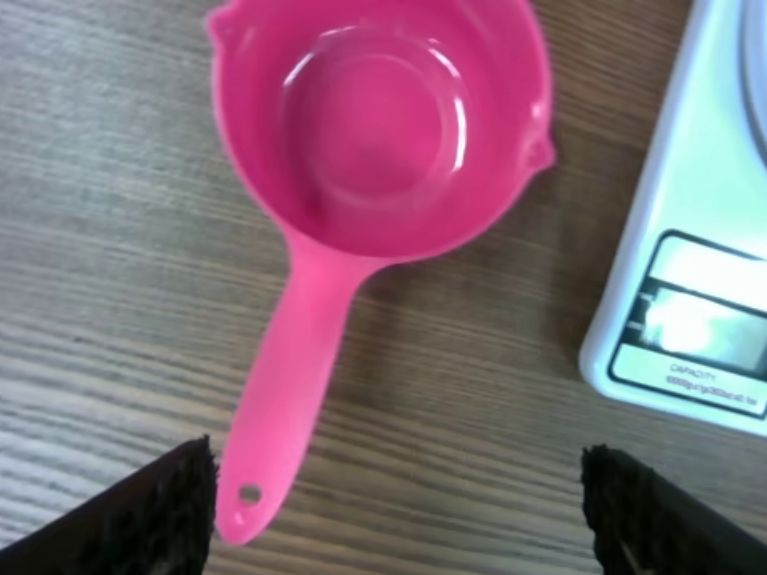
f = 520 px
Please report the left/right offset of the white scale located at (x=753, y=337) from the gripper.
12.2 centimeters right, roughly.
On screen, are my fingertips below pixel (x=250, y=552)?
No.
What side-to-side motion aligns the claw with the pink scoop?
Approximately 0.9 centimeters left.
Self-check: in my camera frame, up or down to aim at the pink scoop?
That's a move up.
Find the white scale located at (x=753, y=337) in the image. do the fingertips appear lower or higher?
The fingertips are lower in the image.
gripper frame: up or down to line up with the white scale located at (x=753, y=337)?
You'd move down.
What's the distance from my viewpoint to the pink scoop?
That's 17.1 centimeters.
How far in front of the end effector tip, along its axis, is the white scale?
Looks like 8.6 centimeters.
